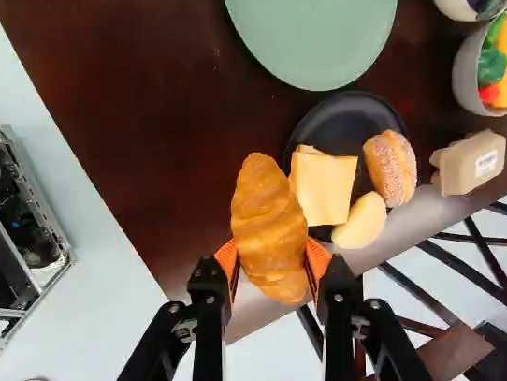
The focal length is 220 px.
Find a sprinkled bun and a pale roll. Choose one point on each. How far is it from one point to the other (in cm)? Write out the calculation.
Sprinkled bun: at (392, 168), depth ≈ 35.3 cm
Pale roll: at (360, 221), depth ≈ 37.3 cm
Offset in the image plane ≈ 9.4 cm
Depth offset = 37.3 - 35.3 = 2.0 cm
Straight-line distance = sqrt(offset in the image plane^2 + depth offset^2) = sqrt(9.4^2 + 2.0^2) = 9.6 cm
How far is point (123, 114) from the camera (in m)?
0.264
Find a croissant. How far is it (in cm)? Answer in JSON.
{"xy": [269, 228], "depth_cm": 16.4}
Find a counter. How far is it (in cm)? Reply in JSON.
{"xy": [125, 102], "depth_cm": 26.1}
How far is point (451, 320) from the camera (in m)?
0.575
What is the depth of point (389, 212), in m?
0.457
